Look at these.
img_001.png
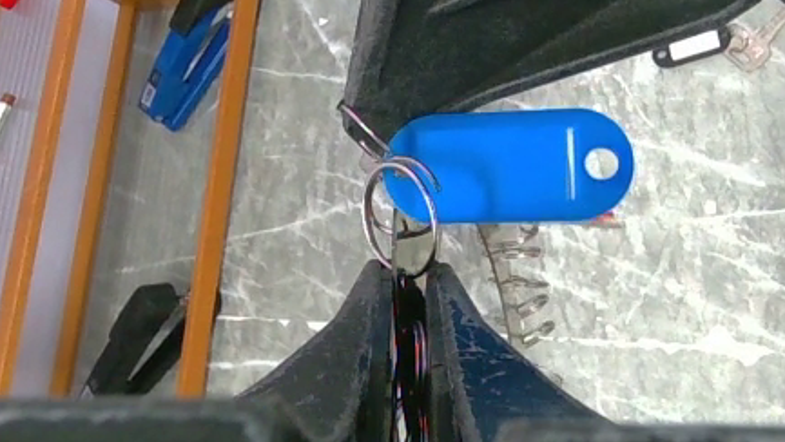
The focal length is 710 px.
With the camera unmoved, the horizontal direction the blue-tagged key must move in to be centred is left.
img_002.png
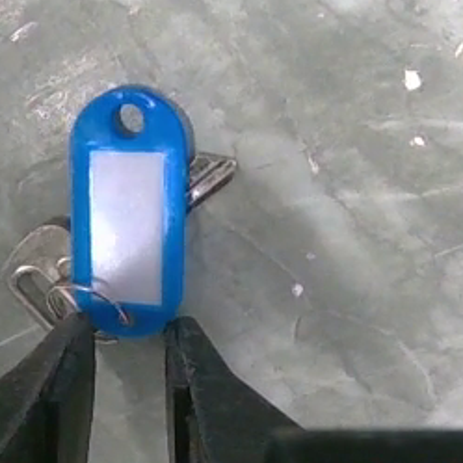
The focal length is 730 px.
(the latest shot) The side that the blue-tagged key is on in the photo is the left.
